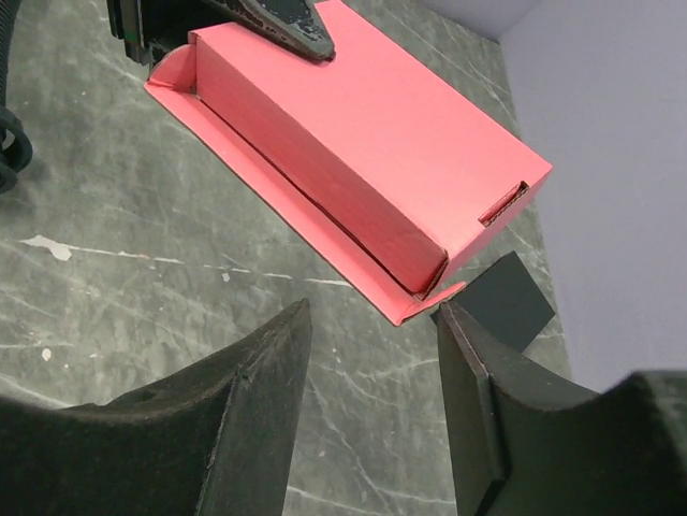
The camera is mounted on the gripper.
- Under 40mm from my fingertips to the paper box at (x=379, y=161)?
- no
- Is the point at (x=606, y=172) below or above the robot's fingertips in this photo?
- above
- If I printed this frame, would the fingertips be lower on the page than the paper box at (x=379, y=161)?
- yes
